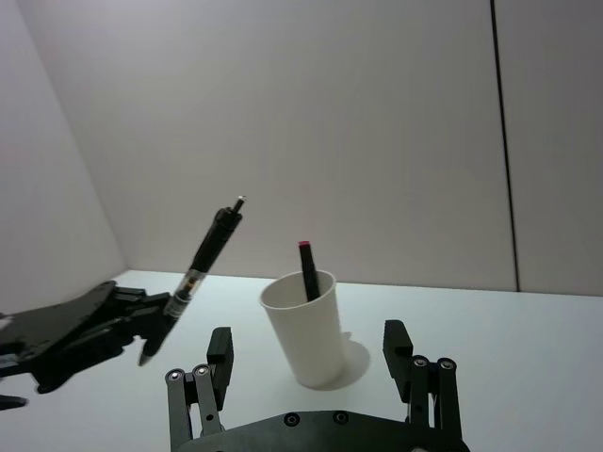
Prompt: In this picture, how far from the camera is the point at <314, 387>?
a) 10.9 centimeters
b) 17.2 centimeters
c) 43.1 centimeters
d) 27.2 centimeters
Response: c) 43.1 centimeters

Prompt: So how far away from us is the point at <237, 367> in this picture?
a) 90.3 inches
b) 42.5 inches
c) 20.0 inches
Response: c) 20.0 inches

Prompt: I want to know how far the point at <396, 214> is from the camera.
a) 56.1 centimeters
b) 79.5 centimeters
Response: a) 56.1 centimeters

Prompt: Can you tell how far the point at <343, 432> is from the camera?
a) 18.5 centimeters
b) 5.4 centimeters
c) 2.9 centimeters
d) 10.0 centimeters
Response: d) 10.0 centimeters

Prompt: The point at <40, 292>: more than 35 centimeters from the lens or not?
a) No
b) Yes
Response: b) Yes

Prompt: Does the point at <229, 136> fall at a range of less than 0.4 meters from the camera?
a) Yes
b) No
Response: b) No

